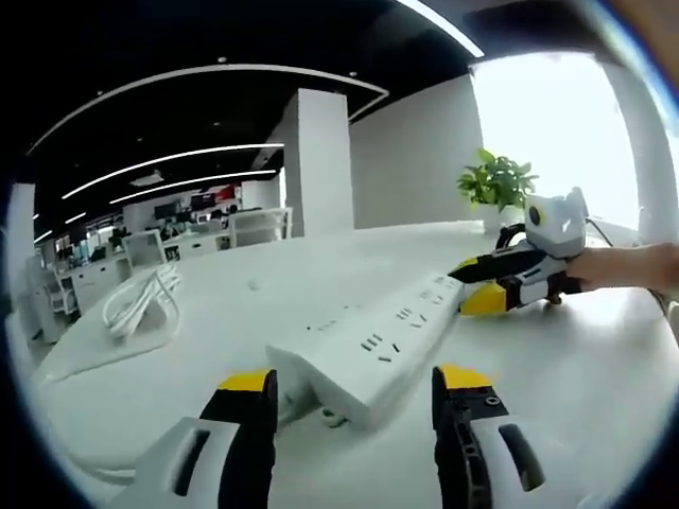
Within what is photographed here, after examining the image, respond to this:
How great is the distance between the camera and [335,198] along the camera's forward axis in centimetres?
276.4

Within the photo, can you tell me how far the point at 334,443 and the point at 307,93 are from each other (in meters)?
3.202

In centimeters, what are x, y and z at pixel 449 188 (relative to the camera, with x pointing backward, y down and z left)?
(-222.9, -87.1, -111.4)

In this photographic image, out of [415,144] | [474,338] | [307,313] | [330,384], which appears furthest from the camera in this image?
[415,144]

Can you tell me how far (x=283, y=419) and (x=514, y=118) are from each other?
102.04 inches

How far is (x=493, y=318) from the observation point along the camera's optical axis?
19.5 centimetres

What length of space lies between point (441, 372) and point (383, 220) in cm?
324.9

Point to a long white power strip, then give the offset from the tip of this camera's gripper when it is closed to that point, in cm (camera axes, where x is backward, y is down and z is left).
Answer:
(366, 339), offset (-1.5, -0.3, -1.4)

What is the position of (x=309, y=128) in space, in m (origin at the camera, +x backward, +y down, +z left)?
(-2.383, -1.704, 0.500)

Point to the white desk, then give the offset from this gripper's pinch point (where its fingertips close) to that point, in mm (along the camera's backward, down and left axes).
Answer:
(244, 286), offset (-218, -16, 171)

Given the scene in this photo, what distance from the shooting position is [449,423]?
0.200 ft

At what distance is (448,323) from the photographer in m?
0.196

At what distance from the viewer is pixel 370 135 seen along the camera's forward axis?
3046 millimetres

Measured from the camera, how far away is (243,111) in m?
2.798

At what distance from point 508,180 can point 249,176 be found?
217.16 inches

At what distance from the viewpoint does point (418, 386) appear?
0.416 feet

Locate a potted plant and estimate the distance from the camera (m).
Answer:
(497, 180), 0.674 m

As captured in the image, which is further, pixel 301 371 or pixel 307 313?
pixel 307 313

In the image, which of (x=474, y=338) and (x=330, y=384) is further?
(x=474, y=338)

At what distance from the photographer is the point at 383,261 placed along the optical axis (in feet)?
1.488
